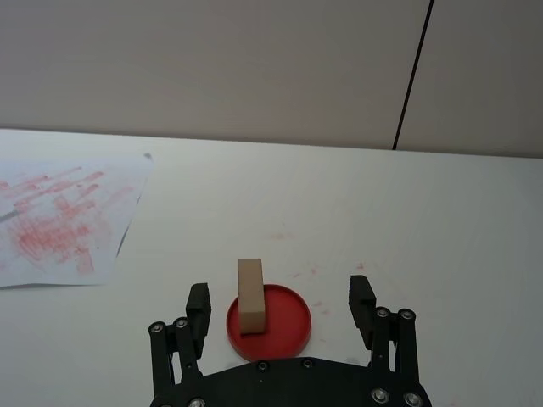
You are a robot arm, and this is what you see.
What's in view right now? A tan block, a red dish, a sheet of paper with red marks and the black gripper over a white table.
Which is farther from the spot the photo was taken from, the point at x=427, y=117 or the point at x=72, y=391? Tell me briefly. The point at x=427, y=117, by depth.
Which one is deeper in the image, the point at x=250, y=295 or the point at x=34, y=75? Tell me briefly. My answer is the point at x=34, y=75.
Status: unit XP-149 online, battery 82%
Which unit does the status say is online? The unit online is XP-149.
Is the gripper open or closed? Open
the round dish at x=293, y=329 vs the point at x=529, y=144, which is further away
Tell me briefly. It's the point at x=529, y=144.
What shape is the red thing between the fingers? It's round.
